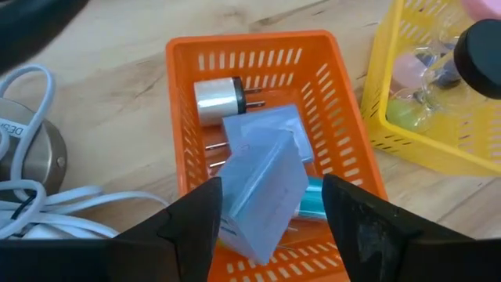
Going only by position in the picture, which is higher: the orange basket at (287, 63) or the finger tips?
the orange basket at (287, 63)
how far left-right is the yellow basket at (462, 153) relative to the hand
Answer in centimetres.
right: 12.2 centimetres
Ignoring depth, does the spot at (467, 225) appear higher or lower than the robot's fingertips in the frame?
lower
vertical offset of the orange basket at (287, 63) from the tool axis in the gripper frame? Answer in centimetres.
up: 4.7 centimetres
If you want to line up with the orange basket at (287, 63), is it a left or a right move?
right
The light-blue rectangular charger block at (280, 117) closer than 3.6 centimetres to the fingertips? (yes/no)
no
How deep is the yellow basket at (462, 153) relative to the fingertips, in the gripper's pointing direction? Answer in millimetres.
about 51 millimetres
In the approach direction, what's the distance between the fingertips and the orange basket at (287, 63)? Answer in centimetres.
about 10.4 centimetres
